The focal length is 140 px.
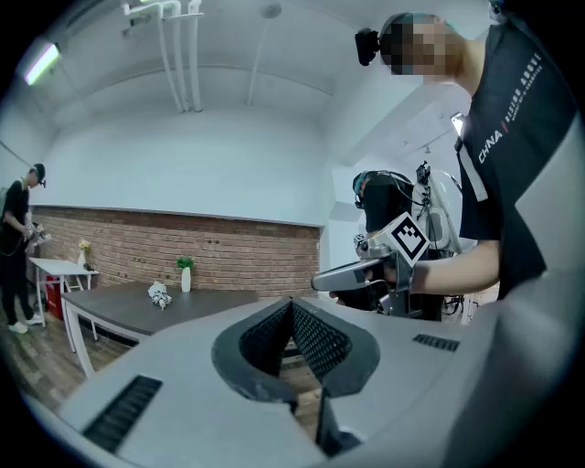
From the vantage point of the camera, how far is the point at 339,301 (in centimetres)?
22.7

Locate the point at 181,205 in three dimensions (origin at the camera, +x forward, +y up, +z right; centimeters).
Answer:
(104.3, 23.9, -100.0)

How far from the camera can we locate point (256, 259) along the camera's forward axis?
1.312 meters

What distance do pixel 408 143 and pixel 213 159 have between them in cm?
320.5

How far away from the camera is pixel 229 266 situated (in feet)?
3.987

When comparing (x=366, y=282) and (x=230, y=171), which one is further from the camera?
(x=230, y=171)

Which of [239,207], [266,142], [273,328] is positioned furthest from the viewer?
[266,142]

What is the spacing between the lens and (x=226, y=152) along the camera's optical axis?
127.5 cm

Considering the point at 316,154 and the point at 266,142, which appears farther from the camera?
the point at 316,154

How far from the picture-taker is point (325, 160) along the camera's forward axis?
5.383 ft

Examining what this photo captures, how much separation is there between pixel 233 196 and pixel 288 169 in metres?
0.679

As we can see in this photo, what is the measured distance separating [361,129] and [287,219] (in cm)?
120.1

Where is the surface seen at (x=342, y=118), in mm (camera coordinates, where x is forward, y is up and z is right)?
(1359, 1392, 616)

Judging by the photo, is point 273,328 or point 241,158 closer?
point 273,328

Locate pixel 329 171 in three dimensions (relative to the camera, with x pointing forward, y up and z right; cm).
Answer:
(144.0, 67.3, 41.7)

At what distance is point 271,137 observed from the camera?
1.499 metres

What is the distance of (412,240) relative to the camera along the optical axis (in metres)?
0.165

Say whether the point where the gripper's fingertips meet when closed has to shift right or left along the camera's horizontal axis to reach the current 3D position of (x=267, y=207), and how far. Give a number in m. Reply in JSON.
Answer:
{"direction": "left", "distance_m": 0.246}

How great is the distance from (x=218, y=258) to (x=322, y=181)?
1.393 metres

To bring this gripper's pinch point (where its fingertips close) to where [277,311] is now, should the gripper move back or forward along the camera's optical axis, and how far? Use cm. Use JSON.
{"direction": "back", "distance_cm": 2.5}

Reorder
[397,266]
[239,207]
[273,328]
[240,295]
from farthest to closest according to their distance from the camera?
[239,207] > [240,295] > [397,266] > [273,328]

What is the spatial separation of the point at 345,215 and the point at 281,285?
101.2 cm

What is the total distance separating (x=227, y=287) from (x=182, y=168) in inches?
49.30

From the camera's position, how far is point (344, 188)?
1.375 metres

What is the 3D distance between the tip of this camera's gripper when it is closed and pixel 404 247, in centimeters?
16.3

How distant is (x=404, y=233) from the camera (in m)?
0.170

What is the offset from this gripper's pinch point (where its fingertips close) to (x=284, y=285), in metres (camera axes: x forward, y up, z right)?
(1.238, -0.498, -0.083)
